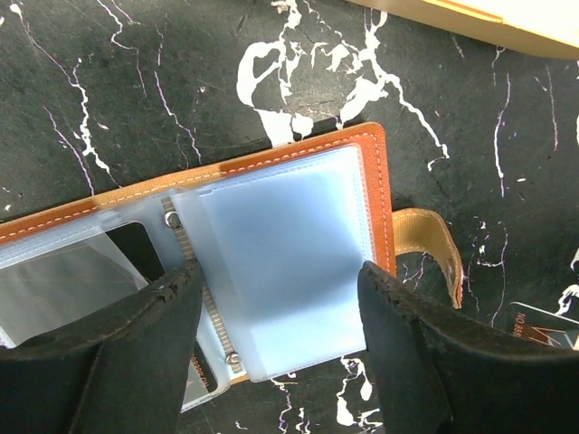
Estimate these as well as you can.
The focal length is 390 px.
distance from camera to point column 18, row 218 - 5.0in
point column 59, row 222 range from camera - 5.0in
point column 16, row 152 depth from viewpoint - 4.6in
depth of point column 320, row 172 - 5.2in
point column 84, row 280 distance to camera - 5.3in
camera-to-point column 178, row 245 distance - 5.4in
